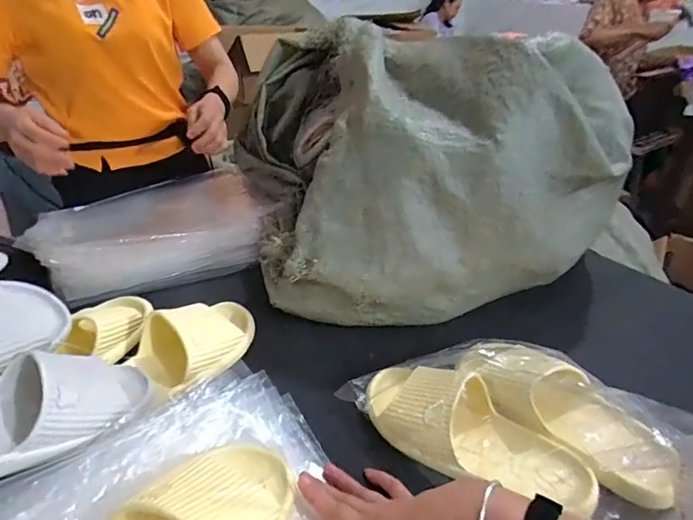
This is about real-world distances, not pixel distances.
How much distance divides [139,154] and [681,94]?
7.570 ft

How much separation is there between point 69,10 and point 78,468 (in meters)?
0.765

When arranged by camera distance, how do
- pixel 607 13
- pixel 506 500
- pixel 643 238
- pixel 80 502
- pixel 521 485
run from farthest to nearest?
pixel 607 13 → pixel 643 238 → pixel 521 485 → pixel 80 502 → pixel 506 500

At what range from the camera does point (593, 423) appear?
1.763 feet

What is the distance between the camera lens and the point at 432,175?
612 mm

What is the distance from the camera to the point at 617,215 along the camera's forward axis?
1160 millimetres

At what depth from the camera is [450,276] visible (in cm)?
64.9

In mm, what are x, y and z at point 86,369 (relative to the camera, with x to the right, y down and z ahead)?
(-274, 116, 510)

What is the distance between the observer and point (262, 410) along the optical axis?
0.504 m

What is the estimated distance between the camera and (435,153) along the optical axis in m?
0.608

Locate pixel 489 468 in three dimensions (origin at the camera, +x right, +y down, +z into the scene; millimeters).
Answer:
(147, 214, 493)

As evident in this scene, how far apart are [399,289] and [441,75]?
0.315 meters

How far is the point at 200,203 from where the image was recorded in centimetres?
95.4

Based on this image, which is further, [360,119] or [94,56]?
[94,56]

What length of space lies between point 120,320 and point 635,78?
8.729ft

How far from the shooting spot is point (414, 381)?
1.797ft

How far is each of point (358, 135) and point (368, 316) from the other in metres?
0.243

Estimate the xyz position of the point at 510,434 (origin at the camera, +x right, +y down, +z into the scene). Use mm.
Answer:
(176, 186, 514)

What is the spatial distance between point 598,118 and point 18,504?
0.772 meters

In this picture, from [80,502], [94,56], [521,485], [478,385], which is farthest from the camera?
[94,56]

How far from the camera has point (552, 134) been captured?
24.74 inches

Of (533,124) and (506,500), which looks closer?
(506,500)

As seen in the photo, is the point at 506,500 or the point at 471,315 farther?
the point at 471,315
